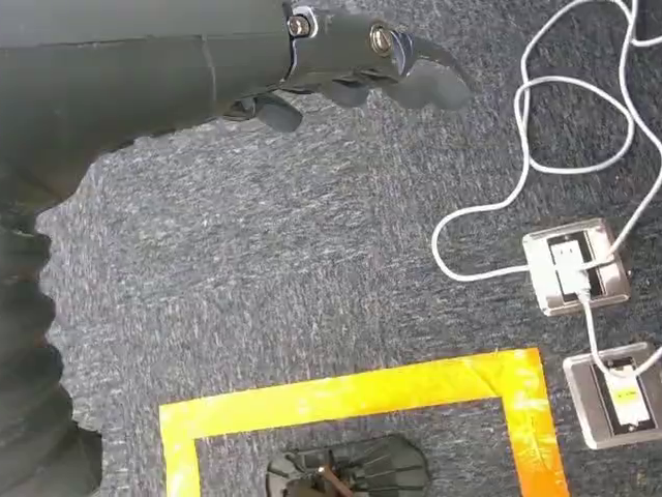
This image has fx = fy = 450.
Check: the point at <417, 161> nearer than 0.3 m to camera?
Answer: No.
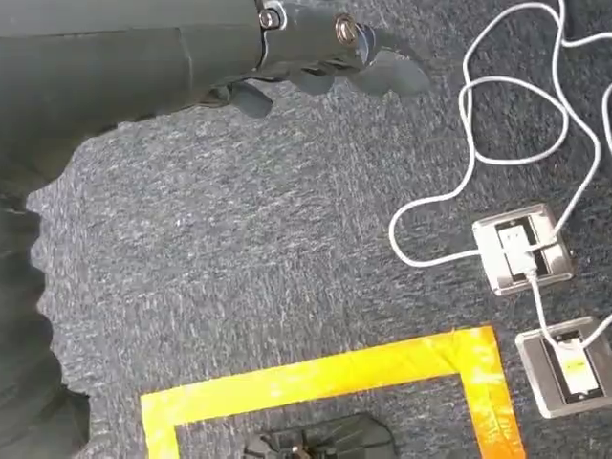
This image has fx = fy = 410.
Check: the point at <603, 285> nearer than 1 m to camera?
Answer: Yes.
